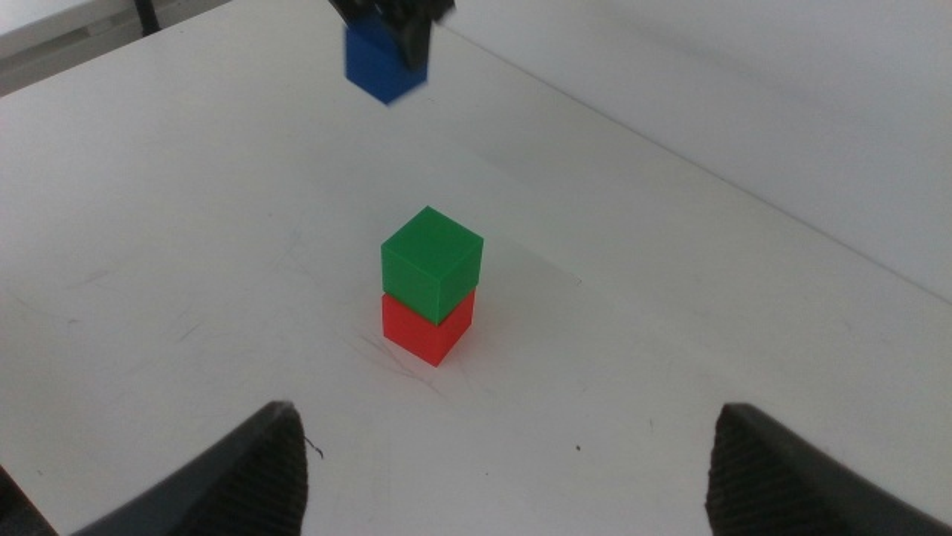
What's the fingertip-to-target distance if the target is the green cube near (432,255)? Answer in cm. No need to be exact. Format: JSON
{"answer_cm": 33}
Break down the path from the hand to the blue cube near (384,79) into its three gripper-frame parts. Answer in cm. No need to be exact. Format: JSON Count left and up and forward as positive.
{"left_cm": 8, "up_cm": 3, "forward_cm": 44}
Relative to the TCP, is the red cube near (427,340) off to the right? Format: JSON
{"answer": false}
